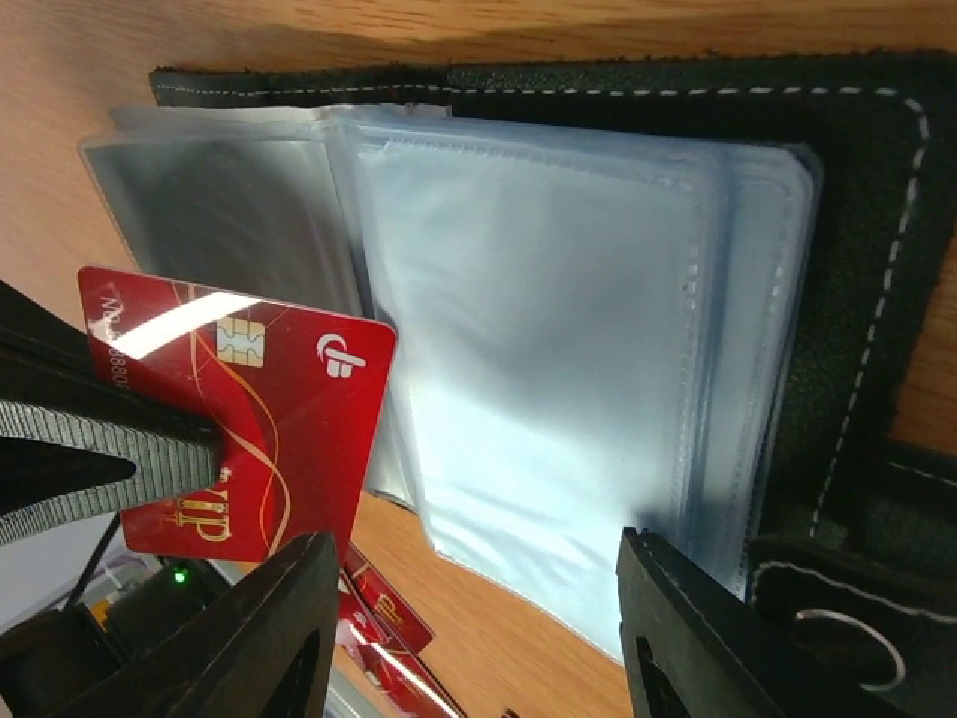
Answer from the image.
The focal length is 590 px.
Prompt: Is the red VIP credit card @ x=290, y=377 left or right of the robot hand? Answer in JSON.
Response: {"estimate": "left"}

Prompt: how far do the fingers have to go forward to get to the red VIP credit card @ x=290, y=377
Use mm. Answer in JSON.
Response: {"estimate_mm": 27}

